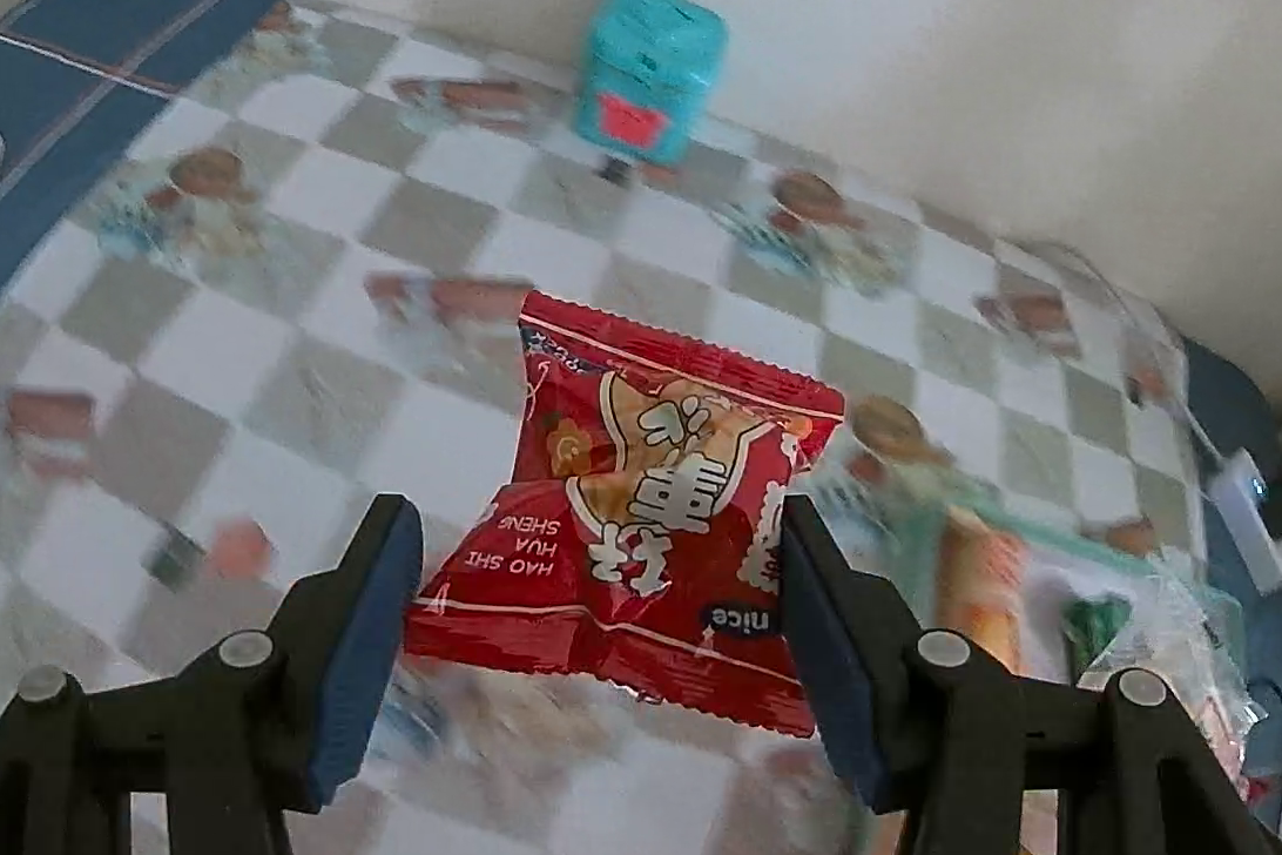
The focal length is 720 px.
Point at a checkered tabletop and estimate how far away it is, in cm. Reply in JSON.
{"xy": [309, 269], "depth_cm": 36.9}
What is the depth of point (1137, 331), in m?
0.46
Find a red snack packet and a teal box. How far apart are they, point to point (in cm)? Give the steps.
Red snack packet: at (649, 530), depth: about 10.4 cm
Teal box: at (652, 81), depth: about 40.2 cm
Offset across the image: about 17.5 cm
Depth offset = 40.2 - 10.4 = 29.8 cm
Distance = sqrt(offset across the image^2 + depth offset^2) = sqrt(17.5^2 + 29.8^2) = 34.6 cm
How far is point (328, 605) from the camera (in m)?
0.08
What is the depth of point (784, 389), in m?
0.12
